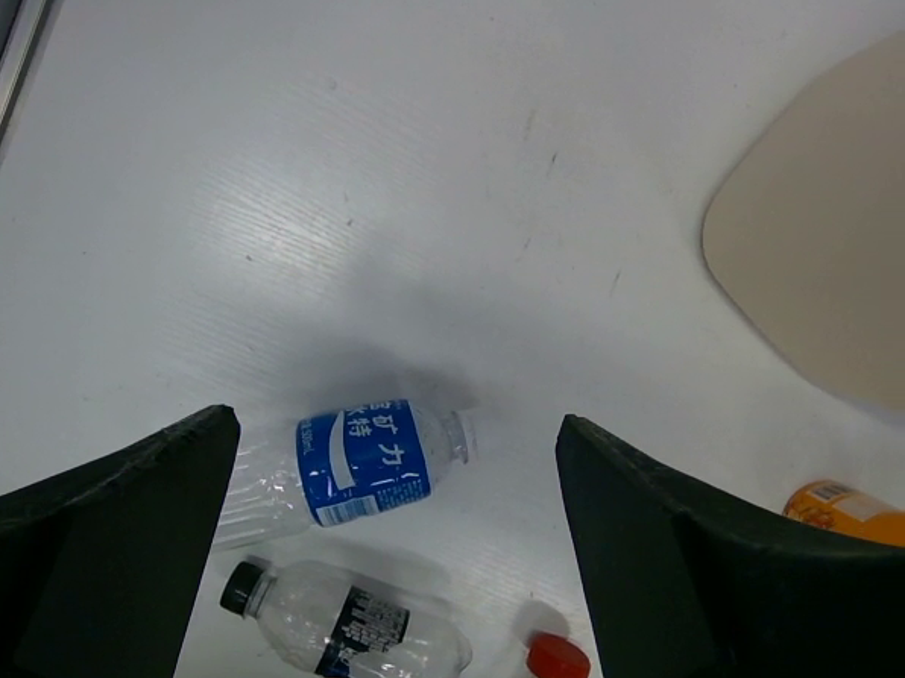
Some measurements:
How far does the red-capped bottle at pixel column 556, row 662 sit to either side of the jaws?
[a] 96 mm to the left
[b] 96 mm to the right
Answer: [b] 96 mm to the right
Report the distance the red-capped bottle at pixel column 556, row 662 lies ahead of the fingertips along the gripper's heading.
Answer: 9 mm
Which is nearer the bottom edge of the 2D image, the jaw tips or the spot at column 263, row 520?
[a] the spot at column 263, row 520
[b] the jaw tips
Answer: [a] the spot at column 263, row 520
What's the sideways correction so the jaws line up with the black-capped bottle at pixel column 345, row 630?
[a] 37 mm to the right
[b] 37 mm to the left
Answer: [b] 37 mm to the left
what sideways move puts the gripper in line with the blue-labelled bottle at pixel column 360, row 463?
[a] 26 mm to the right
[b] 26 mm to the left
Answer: [b] 26 mm to the left
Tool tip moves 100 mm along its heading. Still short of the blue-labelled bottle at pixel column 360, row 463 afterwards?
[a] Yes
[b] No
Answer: [b] No
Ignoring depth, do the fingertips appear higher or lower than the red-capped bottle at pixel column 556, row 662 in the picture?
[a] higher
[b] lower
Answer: [a] higher
